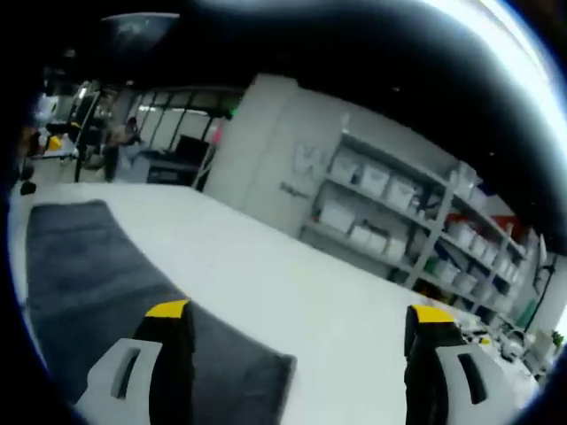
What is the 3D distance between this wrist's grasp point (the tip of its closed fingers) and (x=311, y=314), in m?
0.335

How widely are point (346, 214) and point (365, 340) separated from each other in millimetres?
1918

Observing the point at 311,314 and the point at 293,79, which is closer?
the point at 311,314

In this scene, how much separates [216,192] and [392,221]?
106.06 inches

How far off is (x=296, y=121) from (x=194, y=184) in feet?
6.007

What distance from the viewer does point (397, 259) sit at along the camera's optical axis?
206.6 centimetres

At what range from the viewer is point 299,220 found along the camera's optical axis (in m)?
2.690

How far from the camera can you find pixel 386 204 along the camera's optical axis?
1.811 meters

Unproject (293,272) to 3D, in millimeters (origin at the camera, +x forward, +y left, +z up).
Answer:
(611, 4, -171)

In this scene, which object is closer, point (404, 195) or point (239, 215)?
point (239, 215)

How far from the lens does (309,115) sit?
8.274 feet

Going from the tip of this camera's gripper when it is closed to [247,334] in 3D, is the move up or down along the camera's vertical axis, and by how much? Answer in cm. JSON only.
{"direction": "down", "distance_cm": 14.4}

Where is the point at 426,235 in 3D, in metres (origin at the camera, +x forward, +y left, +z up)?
(2.301, -1.954, -0.211)

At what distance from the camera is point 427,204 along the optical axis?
2.269m

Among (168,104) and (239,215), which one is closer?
(239,215)

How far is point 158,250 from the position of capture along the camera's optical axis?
14.73 inches

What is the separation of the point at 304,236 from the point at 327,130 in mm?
1591

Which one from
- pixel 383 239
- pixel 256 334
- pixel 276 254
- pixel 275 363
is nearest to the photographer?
pixel 275 363

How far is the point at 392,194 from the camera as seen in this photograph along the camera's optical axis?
5.957 ft

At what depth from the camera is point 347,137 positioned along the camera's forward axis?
1.977m

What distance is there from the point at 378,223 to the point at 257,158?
1.997m

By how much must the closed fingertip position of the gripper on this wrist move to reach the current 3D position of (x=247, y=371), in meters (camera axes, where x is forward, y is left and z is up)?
(0.073, 0.080, -0.162)

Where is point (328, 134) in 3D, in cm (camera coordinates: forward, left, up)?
(251.4, -48.5, 126.8)

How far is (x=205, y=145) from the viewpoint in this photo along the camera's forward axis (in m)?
3.171

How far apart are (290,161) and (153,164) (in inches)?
74.51

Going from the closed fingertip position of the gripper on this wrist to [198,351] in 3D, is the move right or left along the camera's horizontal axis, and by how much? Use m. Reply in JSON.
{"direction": "left", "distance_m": 0.150}

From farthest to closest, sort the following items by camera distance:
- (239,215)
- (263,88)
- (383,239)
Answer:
(263,88)
(383,239)
(239,215)
